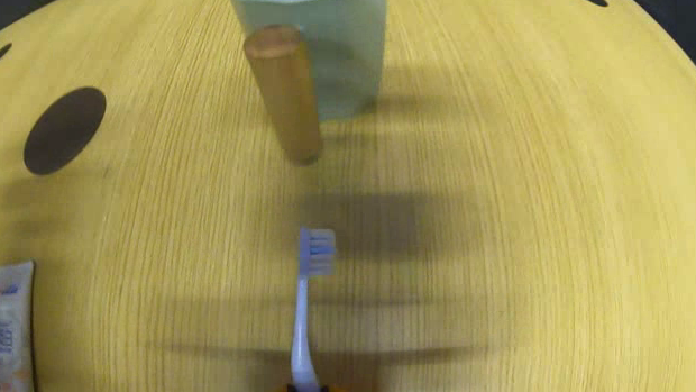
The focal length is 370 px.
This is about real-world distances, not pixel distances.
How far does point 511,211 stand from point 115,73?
32.6 centimetres

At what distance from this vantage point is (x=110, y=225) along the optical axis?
18.7 cm

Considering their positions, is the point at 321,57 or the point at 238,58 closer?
the point at 321,57

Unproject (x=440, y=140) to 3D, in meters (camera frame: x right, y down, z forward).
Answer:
(0.055, -0.038, 0.207)

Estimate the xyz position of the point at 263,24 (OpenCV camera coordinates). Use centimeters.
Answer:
(-3.5, -9.0, 14.3)

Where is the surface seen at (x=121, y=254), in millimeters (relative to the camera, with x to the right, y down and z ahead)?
(-132, 36, 178)

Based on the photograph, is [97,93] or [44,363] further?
[97,93]

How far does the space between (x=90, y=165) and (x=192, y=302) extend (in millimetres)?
142

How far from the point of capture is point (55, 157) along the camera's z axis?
21.4 centimetres

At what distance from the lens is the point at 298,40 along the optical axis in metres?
0.127

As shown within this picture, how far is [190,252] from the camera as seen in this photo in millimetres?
179

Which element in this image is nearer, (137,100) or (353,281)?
(353,281)

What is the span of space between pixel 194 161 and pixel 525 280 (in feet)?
0.672

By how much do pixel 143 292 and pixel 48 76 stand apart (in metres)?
0.312

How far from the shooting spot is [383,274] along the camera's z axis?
6.80 inches

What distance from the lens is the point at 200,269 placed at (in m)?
0.174

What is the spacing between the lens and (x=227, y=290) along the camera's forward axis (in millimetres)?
169

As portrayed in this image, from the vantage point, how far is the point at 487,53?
24.5cm

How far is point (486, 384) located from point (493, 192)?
0.380 ft

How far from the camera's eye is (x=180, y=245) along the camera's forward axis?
0.180 m
